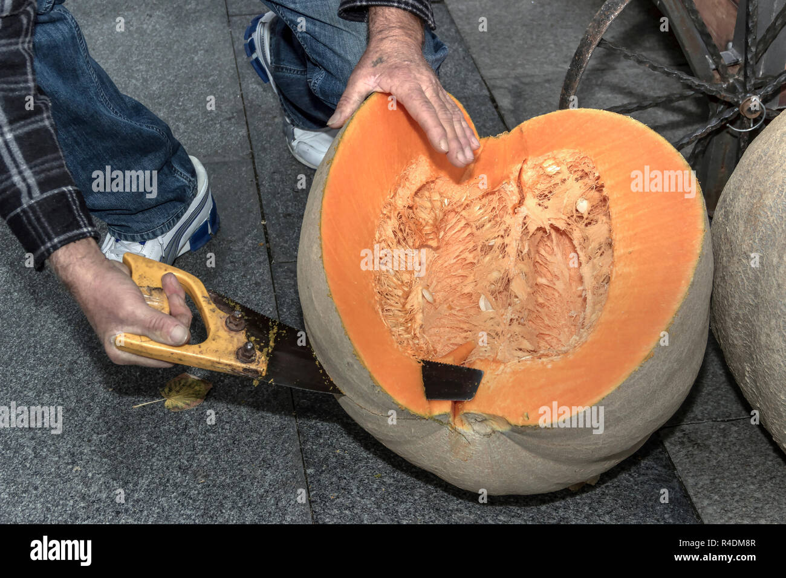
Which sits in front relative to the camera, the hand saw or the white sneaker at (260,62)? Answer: the hand saw
